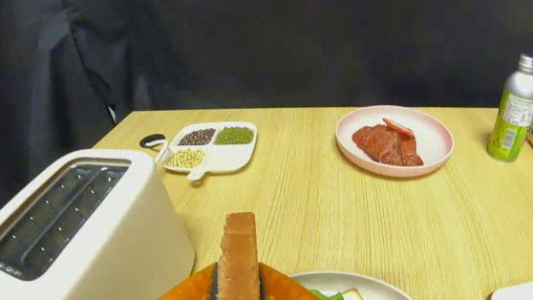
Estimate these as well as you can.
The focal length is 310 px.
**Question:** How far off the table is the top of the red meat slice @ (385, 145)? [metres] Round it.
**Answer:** 0.04 metres

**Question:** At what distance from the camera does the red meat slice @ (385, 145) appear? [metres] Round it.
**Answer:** 0.45 metres

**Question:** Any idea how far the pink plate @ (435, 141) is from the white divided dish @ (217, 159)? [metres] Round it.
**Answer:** 0.38 metres

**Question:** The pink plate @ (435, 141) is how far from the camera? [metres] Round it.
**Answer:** 0.47 metres

